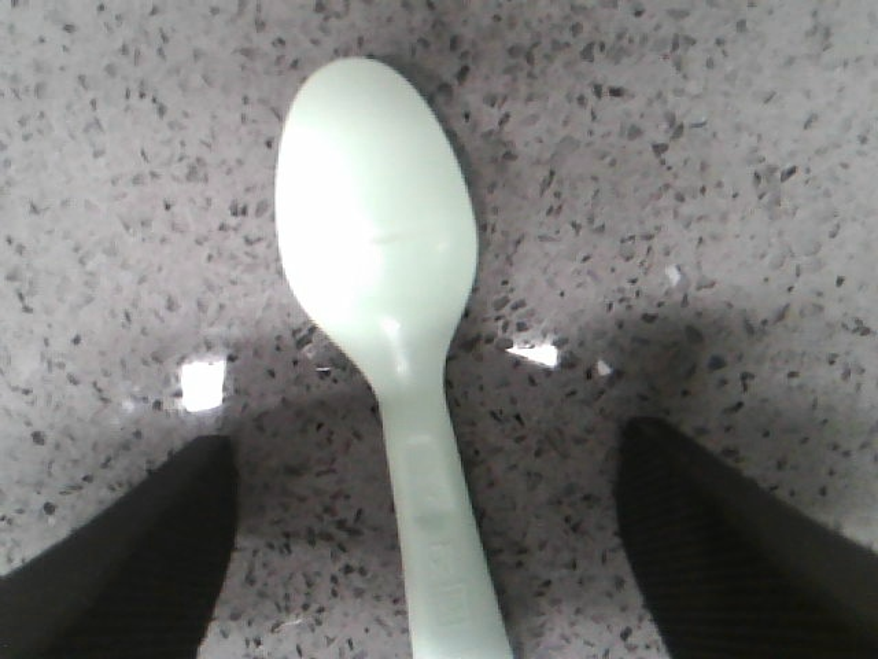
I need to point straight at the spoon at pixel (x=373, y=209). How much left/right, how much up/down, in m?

The move is 0.008 m to the left and 0.045 m up.

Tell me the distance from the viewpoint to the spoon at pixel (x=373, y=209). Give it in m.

It's about 0.113 m away.

